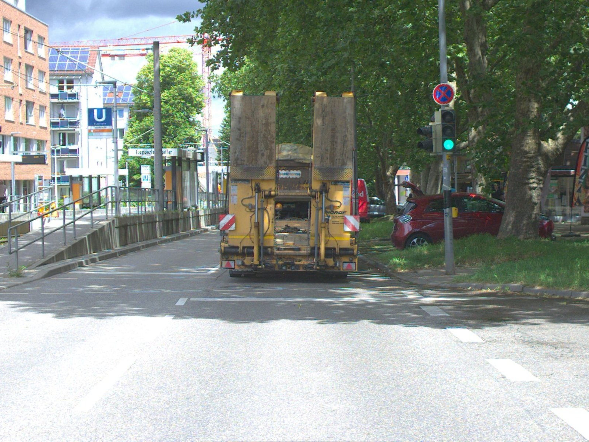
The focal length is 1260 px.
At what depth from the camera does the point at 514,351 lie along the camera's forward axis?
12.8 meters

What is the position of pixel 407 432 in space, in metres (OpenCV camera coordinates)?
(0.74, 1.37, 8.24)

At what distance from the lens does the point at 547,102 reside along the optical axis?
91.4ft

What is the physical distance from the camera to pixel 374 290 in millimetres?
21441

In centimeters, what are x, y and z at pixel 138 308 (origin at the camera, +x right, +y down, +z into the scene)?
(-217, 122, 1763)

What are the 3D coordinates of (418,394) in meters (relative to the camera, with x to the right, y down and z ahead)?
(0.99, 1.37, 10.02)

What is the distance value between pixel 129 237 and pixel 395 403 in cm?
2731

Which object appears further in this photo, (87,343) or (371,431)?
(87,343)

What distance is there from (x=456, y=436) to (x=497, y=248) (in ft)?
63.8

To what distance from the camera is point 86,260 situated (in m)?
28.5

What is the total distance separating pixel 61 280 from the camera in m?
23.6

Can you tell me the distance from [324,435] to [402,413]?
100 cm

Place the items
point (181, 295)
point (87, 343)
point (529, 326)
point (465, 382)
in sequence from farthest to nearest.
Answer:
point (181, 295), point (529, 326), point (87, 343), point (465, 382)

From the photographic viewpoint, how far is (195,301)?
752 inches

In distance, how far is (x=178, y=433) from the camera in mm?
8207

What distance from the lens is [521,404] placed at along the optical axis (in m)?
9.40

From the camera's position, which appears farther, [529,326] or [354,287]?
[354,287]

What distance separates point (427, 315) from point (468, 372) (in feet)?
17.6

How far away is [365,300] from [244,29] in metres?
11.4

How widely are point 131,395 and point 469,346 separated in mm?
4628

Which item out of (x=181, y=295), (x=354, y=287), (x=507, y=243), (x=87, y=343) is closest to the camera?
(x=87, y=343)

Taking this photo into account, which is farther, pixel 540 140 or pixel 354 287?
pixel 540 140

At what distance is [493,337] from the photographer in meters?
14.1
